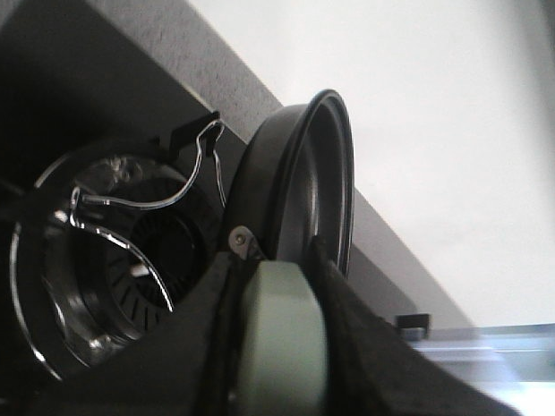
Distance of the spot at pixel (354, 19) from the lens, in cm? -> 41.9 centimeters
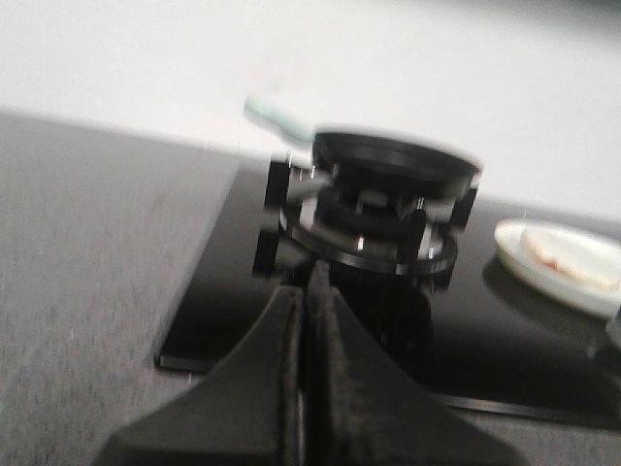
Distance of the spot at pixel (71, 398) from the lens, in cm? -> 21.9 centimeters
